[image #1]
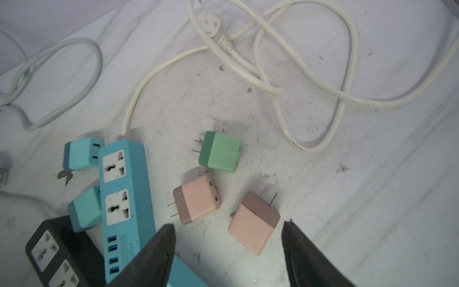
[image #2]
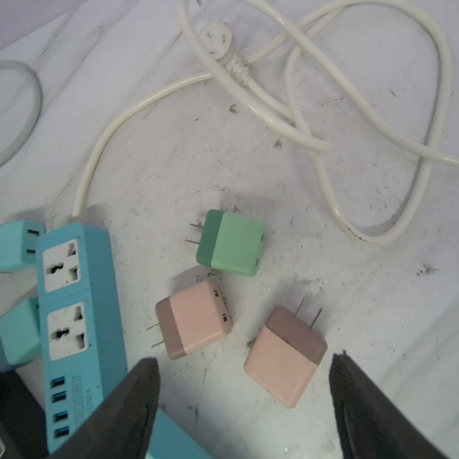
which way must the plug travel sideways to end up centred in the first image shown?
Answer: right
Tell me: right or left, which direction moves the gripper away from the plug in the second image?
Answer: right
